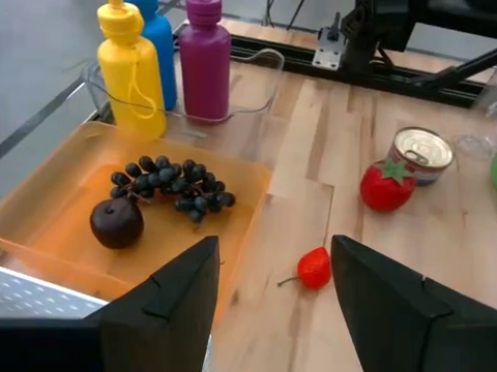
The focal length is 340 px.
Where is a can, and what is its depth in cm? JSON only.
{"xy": [420, 148], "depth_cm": 47.5}
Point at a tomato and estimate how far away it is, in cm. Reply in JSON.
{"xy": [387, 185], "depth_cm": 40.5}
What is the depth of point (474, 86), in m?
0.637
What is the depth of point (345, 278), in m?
0.094
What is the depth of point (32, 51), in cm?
237.8
